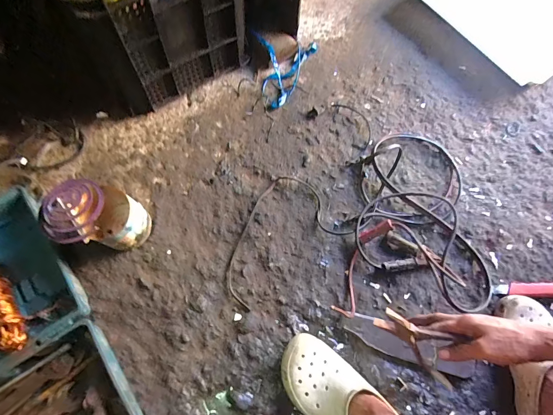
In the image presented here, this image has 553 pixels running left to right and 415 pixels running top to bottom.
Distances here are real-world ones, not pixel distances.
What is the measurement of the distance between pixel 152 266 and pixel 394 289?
48.7 centimetres

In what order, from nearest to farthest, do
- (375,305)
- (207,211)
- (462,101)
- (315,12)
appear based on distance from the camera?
1. (375,305)
2. (207,211)
3. (462,101)
4. (315,12)

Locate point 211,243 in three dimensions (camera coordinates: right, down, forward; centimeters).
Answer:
(-13.9, 7.7, 70.2)

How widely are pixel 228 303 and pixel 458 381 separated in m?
0.445

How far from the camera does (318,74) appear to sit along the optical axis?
84.0cm

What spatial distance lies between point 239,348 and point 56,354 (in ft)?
1.054

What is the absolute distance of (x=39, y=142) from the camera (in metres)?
0.750

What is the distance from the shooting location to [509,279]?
0.674 metres

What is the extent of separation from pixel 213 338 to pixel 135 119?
525mm

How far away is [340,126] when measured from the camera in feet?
2.606

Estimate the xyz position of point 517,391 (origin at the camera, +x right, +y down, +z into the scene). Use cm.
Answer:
(40.8, 31.1, 56.1)

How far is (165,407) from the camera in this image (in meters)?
0.586

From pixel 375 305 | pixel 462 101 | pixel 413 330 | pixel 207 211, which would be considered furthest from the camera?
pixel 462 101

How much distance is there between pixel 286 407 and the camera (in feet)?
1.934

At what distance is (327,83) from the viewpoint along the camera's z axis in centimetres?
83.4

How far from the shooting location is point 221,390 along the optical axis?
602 mm

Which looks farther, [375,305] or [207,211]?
[207,211]

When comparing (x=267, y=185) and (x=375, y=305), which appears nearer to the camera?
(x=375, y=305)

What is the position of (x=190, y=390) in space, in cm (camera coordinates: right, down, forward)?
(-15.5, 33.0, 59.9)

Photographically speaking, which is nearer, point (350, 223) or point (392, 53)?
point (350, 223)

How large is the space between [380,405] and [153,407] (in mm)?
390

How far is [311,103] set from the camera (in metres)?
0.812

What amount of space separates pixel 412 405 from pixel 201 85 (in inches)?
31.89
